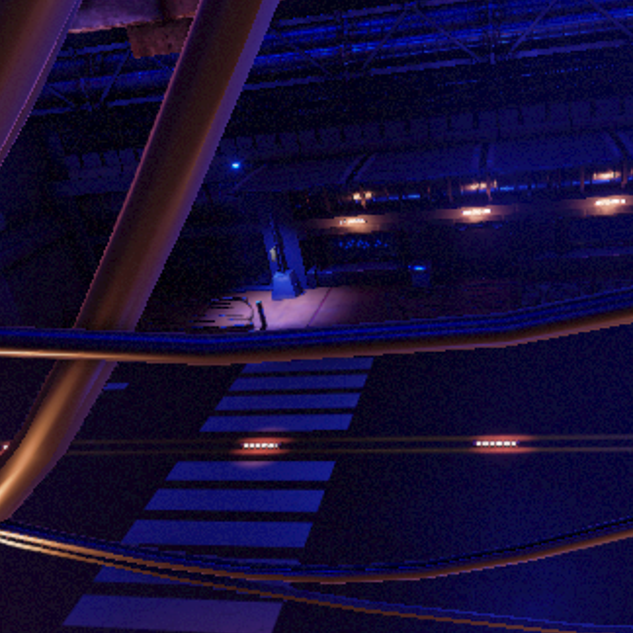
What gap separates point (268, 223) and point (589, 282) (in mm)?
12932

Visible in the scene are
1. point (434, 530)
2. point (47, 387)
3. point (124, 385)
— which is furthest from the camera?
point (124, 385)

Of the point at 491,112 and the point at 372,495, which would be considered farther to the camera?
the point at 491,112

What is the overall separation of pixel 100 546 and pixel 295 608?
1082 cm

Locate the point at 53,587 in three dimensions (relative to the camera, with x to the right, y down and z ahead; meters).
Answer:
(-5.59, 5.89, 15.23)

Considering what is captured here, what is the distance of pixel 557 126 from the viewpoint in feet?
69.3

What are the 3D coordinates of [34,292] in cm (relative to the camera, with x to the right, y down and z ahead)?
(-1106, -110, 2718)

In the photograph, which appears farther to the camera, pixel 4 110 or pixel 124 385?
pixel 124 385

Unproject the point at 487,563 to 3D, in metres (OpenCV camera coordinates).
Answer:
(0.76, 1.07, 2.72)

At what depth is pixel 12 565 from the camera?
16172 mm

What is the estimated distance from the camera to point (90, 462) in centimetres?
1930

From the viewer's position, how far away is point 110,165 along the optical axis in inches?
1069

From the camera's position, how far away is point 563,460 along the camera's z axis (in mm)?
14923

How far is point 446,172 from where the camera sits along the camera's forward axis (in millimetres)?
18871

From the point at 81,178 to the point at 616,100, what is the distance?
21584 millimetres

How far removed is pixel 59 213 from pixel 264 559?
2002 cm

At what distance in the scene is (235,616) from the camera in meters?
13.3

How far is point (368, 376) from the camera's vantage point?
2028 cm

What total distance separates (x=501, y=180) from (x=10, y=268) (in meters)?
19.2

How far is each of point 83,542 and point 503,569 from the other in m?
11.3

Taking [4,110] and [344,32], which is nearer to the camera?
[4,110]

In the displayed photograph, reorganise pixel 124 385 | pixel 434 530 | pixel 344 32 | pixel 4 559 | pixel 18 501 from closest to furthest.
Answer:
1. pixel 18 501
2. pixel 434 530
3. pixel 4 559
4. pixel 344 32
5. pixel 124 385

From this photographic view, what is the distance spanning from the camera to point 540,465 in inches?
588
